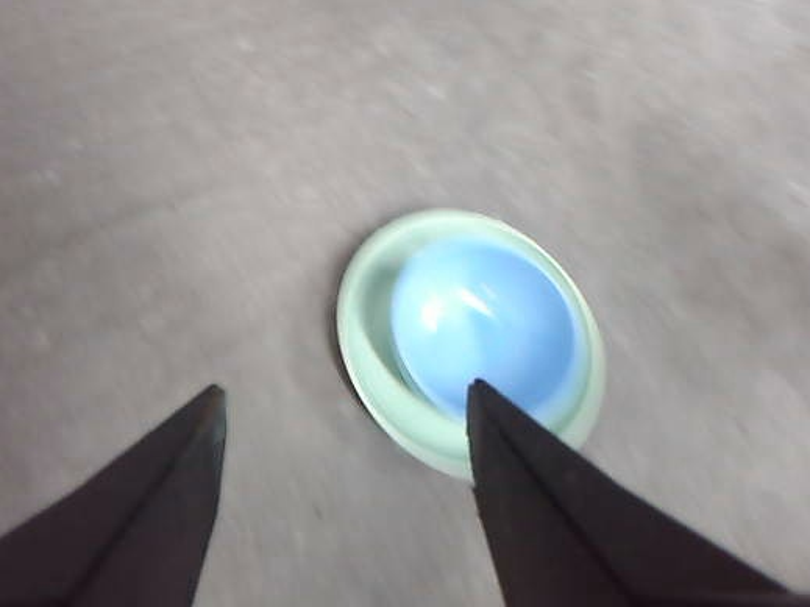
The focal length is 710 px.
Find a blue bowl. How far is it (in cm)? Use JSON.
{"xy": [481, 328], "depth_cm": 53.9}
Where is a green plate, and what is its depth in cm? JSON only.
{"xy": [376, 358], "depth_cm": 50.6}
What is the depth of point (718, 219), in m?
0.66
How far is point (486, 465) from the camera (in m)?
0.11
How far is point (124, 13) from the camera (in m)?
0.59
